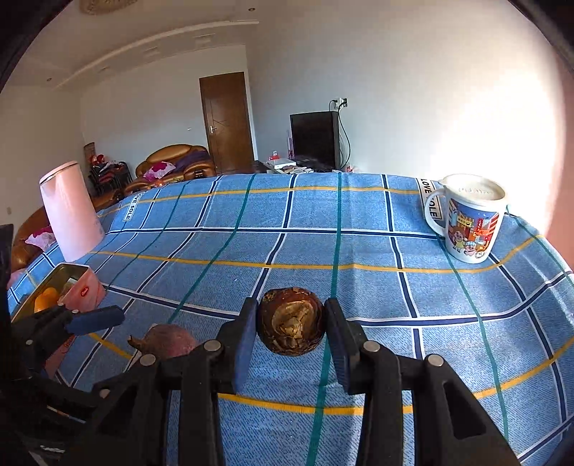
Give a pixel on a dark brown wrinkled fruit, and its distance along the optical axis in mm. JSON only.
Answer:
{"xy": [291, 321], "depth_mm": 103}

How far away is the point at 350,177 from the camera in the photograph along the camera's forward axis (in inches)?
13.63

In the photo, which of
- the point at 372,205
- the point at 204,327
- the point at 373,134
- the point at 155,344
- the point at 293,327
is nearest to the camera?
the point at 293,327

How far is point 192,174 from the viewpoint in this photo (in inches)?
116.15

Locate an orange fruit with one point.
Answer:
[46,299]

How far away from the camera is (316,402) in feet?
0.394

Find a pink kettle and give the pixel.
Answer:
(70, 212)

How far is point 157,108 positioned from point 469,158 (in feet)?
14.763

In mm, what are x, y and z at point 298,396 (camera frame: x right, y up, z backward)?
(6, -102, -126)

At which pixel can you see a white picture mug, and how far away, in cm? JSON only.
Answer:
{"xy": [466, 219], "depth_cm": 19.5}

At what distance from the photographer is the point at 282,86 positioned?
220.4 cm

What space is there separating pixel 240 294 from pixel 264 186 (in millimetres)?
210

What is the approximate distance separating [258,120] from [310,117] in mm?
2425

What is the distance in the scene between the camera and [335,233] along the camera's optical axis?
302 millimetres

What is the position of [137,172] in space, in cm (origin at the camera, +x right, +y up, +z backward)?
(-269.9, 132.5, -305.8)

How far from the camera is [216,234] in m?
0.332

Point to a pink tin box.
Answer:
[77, 287]

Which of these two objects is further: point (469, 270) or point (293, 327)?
point (469, 270)

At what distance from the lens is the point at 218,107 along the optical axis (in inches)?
136.24

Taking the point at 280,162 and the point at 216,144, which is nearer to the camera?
the point at 280,162

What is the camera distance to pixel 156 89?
107.15 inches

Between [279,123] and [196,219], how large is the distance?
282.6 cm
